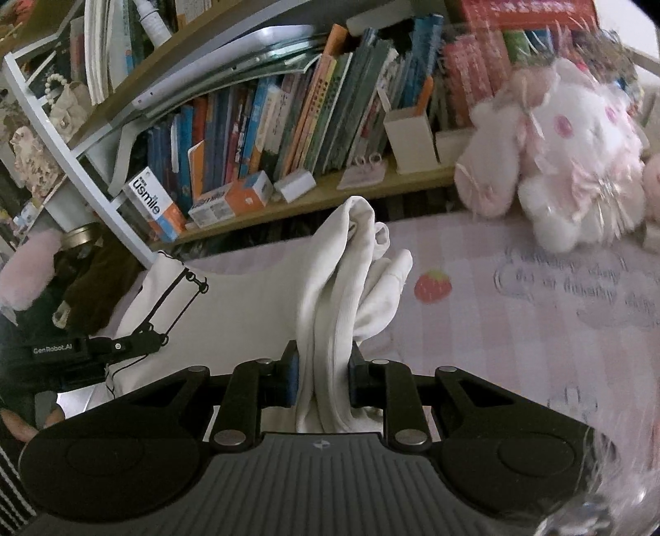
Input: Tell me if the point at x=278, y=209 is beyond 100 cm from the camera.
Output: no
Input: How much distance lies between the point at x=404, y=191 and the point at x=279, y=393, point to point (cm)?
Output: 32.2 cm
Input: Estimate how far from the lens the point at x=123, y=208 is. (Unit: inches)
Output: 20.9 in
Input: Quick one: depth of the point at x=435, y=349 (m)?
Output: 0.237 m
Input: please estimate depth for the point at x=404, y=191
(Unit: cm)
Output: 35.6 cm
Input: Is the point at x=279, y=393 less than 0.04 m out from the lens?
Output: no
